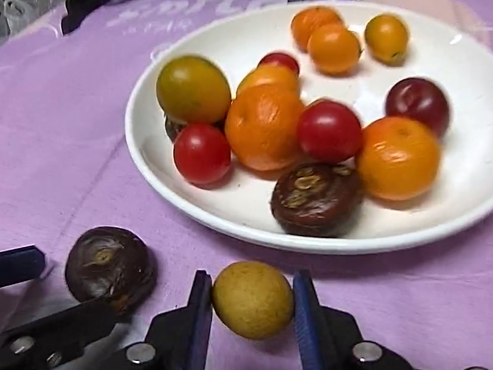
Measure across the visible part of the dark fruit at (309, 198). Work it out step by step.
True size ≈ 3.9 cm
Endpoints: (272, 196), (361, 203)
Apparent size = √((361 − 272)² + (203 − 196)²) = 89 px
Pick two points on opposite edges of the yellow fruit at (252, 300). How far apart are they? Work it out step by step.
True size ≈ 2.6 cm
Endpoints: (252, 261), (252, 339)
Apparent size = 339 − 261 = 78 px
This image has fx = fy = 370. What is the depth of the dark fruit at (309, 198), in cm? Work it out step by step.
Distance = focal length × true size ÷ apparent size = 370 × 3.9 ÷ 89 = 16.2 cm
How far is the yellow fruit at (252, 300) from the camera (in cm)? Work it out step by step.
Distance = focal length × true size ÷ apparent size = 370 × 2.6 ÷ 78 = 12.3 cm
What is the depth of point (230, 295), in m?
0.117
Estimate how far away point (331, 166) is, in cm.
16.8
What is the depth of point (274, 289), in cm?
11.9
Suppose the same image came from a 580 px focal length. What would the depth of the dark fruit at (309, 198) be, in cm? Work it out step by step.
Distance = focal length × true size ÷ apparent size = 580 × 3.9 ÷ 89 = 25.4 cm
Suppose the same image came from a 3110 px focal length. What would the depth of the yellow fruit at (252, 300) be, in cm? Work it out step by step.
Distance = focal length × true size ÷ apparent size = 3110 × 2.6 ÷ 78 = 103.7 cm
